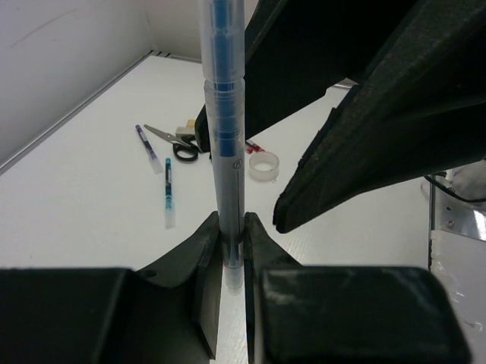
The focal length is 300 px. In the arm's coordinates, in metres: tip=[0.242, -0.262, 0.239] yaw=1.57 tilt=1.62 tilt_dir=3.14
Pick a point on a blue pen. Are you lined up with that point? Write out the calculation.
Blue pen: at (226, 152)
Spot straight below the gripper: (252, 346)
Offset right in the picture ≈ 0.004 m
Offset up in the picture ≈ -0.024 m, after correcting for the viewing angle (in raw pixels, the point is above the landing spot)
Picture right, in the arm's axes = (cos(yaw), sin(yaw)) = (cos(1.57), sin(1.57)) = (0.001, 1.000)
Picture up, in the arm's axes = (-sin(yaw), cos(yaw)) = (-1.000, 0.001)
Move = offset right · picture right + offset up · picture up = 0.004 · (0.001, 1.000) + (-0.024) · (-1.000, 0.001) = (0.024, 0.004) m
Target = tip + move = (0.242, -0.262) + (0.024, 0.004) = (0.266, -0.258) m
Length of the move = √(0.024² + 0.004²) = 0.024 m
Lined up (within 0.02 m)? 0.024 ≥ 0.02, so no
